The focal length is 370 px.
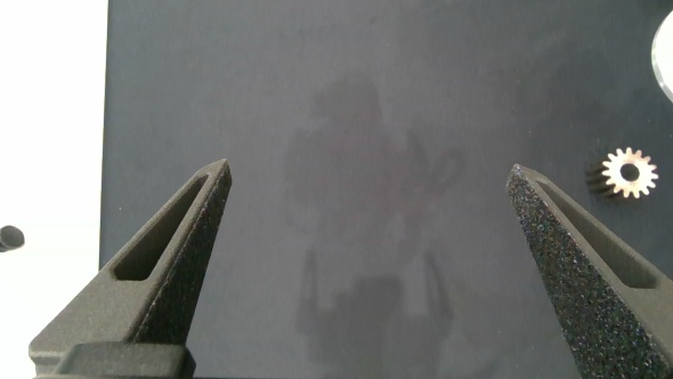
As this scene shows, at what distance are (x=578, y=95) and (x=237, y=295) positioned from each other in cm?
36.4

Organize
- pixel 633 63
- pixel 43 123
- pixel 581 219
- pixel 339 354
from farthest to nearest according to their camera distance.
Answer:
pixel 43 123 → pixel 633 63 → pixel 339 354 → pixel 581 219

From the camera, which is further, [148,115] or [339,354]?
[148,115]

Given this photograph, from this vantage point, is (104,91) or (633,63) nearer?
(633,63)

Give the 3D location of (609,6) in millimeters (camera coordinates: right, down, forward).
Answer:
(267, -179, 354)

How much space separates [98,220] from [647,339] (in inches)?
16.09

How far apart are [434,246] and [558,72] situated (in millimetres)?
205

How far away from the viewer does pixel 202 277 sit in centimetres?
9.9

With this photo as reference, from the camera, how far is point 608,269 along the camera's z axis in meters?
0.080

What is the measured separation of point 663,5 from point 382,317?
1.308 feet

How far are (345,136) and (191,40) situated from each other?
19.6 centimetres

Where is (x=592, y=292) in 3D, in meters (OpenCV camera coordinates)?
(0.057, 0.023, 0.082)

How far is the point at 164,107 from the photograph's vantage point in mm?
374

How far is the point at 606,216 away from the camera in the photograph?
31.7cm

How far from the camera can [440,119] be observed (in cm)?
34.8

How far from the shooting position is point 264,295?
0.332 m

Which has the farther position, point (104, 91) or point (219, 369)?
point (104, 91)

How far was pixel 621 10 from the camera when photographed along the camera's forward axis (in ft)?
1.156

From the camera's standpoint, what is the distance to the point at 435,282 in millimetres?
321

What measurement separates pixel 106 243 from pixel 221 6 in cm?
26.9

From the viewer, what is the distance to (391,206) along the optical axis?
0.336m

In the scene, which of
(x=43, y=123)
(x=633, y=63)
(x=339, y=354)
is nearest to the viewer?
(x=339, y=354)

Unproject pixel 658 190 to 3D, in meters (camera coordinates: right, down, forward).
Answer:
(0.279, 0.000, 0.316)
